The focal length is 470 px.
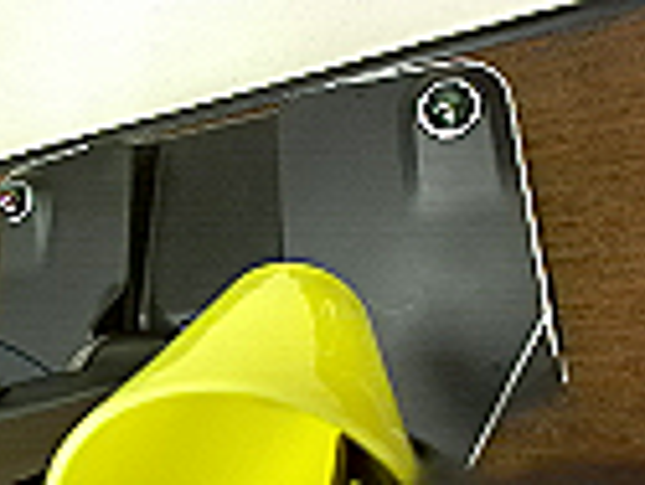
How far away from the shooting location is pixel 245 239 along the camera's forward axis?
519mm

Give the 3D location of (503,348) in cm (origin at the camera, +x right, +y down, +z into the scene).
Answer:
(14.8, 8.7, 38.5)

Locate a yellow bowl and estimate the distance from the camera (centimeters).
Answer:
(260, 389), 8.4 centimeters

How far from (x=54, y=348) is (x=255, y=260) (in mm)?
263

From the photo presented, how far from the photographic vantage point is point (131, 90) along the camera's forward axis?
2.608 ft

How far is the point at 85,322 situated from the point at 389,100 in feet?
1.363

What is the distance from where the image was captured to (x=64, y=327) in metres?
0.538

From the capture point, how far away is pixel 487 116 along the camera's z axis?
426 millimetres

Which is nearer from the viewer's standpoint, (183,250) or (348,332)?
(348,332)

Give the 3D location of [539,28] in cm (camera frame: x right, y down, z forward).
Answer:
(30.3, -30.0, 65.7)

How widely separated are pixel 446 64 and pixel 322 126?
0.136 meters

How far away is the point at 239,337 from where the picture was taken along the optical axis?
0.360ft

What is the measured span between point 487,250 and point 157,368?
35.8 cm

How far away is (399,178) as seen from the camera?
17.49 inches

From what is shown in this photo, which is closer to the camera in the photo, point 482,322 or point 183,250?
point 482,322

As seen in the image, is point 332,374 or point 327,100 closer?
point 332,374

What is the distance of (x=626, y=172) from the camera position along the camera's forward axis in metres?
0.611

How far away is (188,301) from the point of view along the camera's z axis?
52.3 centimetres
